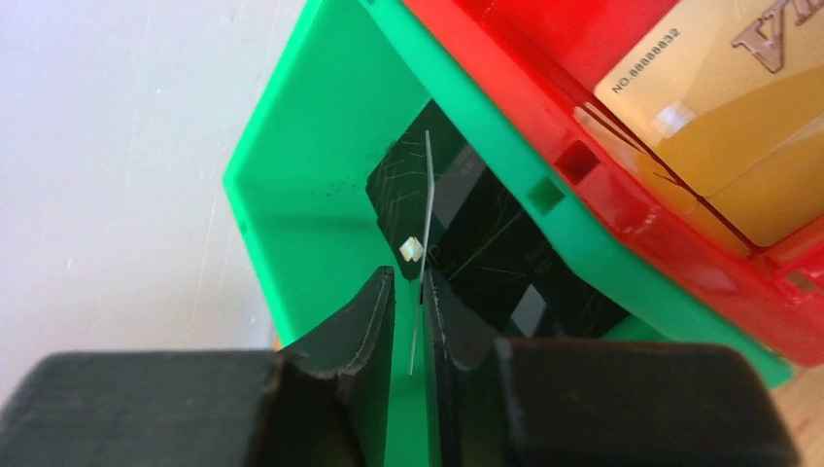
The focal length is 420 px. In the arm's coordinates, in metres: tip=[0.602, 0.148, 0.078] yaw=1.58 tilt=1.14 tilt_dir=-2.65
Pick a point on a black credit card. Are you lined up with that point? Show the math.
Black credit card: pixel (506, 253)
Spot straight below the gripper: (481, 276)
Gap right in the image ≈ 0.013 m
Gap up in the image ≈ 0.010 m
Image right, in the arm's axes = (cos(yaw), sin(yaw)) = (cos(1.58), sin(1.58)) = (-0.009, 1.000)
Image up, in the arm's axes = (-sin(yaw), cos(yaw)) = (-1.000, -0.009)
Move = gap right × image right + gap up × image up = 0.013 × (-0.009, 1.000) + 0.010 × (-1.000, -0.009) = (-0.010, 0.013) m
New position = tip + move = (0.602, 0.148) + (-0.010, 0.013) = (0.592, 0.161) m
Distance to move = √((-0.010)² + 0.013²) = 0.016 m
Lined up (within 0.02 m)? 0.016 < 0.02, so yes
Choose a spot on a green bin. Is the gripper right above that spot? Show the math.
Green bin: pixel (312, 195)
Spot straight below the gripper: (481, 276)
Gap right in the image ≈ -0.079 m
Gap up in the image ≈ 0.041 m
Image right, in the arm's axes = (cos(yaw), sin(yaw)) = (cos(1.58), sin(1.58)) = (-0.009, 1.000)
Image up, in the arm's axes = (-sin(yaw), cos(yaw)) = (-1.000, -0.009)
Move = gap right × image right + gap up × image up = -0.079 × (-0.009, 1.000) + 0.041 × (-1.000, -0.009) = (-0.040, -0.079) m
New position = tip + move = (0.602, 0.148) + (-0.040, -0.079) = (0.562, 0.069) m
Distance to move = √((-0.040)² + (-0.079)²) = 0.089 m
Lined up (within 0.02 m)? 0.089 ≥ 0.02, so no
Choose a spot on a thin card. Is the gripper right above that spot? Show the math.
Thin card: pixel (421, 195)
Spot straight below the gripper: (481, 276)
Gap right in the image ≈ -0.036 m
Gap up in the image ≈ 0.040 m
Image right, in the arm's axes = (cos(yaw), sin(yaw)) = (cos(1.58), sin(1.58)) = (-0.009, 1.000)
Image up, in the arm's axes = (-sin(yaw), cos(yaw)) = (-1.000, -0.009)
Move = gap right × image right + gap up × image up = -0.036 × (-0.009, 1.000) + 0.040 × (-1.000, -0.009) = (-0.040, -0.036) m
New position = tip + move = (0.602, 0.148) + (-0.040, -0.036) = (0.562, 0.112) m
Distance to move = √((-0.040)² + (-0.036)²) = 0.054 m
Lined up (within 0.02 m)? 0.054 ≥ 0.02, so no
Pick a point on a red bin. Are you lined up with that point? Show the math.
Red bin: pixel (544, 88)
Spot straight below the gripper: (481, 276)
Gap right in the image ≈ 0.069 m
Gap up in the image ≈ 0.045 m
Image right, in the arm's axes = (cos(yaw), sin(yaw)) = (cos(1.58), sin(1.58)) = (-0.009, 1.000)
Image up, in the arm's axes = (-sin(yaw), cos(yaw)) = (-1.000, -0.009)
Move = gap right × image right + gap up × image up = 0.069 × (-0.009, 1.000) + 0.045 × (-1.000, -0.009) = (-0.046, 0.069) m
New position = tip + move = (0.602, 0.148) + (-0.046, 0.069) = (0.556, 0.217) m
Distance to move = √((-0.046)² + 0.069²) = 0.083 m
Lined up (within 0.02 m)? 0.083 ≥ 0.02, so no
